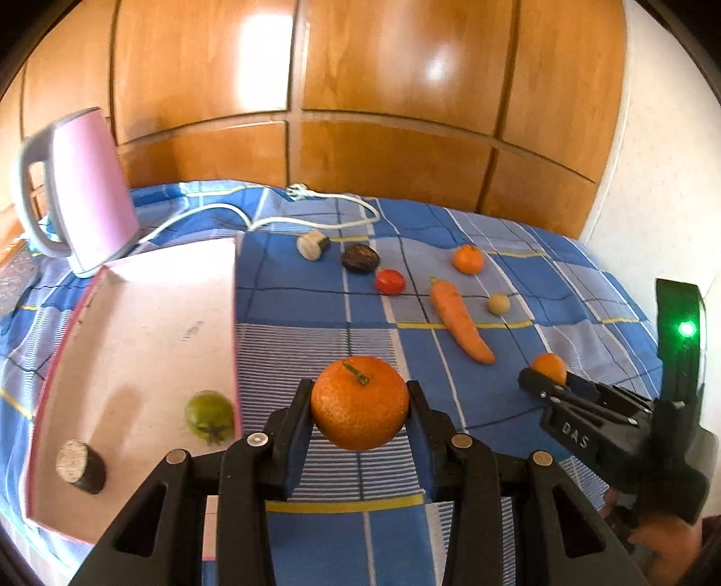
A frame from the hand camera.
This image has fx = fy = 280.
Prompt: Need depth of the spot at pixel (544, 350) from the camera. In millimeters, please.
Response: 245 mm.

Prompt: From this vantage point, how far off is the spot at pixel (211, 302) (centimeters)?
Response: 24.4 cm.

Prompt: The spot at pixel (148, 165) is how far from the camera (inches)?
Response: 14.4 in.

